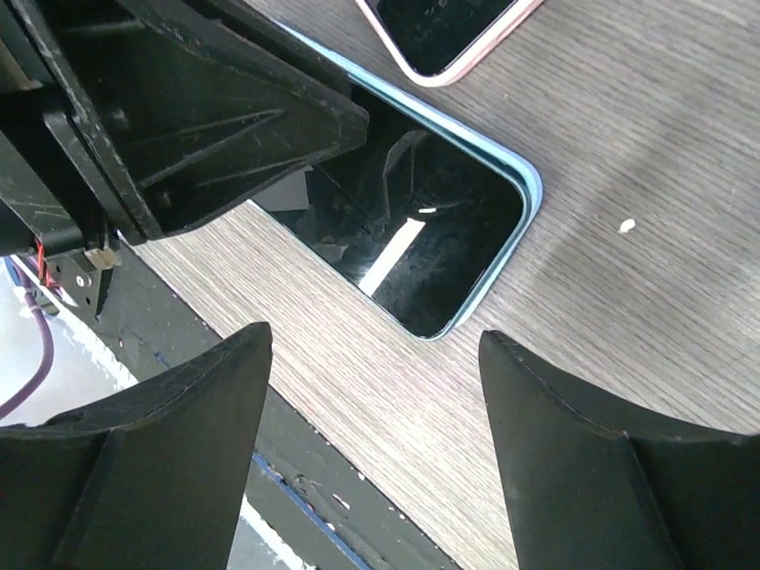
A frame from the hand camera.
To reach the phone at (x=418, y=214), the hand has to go right.
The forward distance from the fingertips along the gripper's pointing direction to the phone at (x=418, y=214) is 55 millimetres.
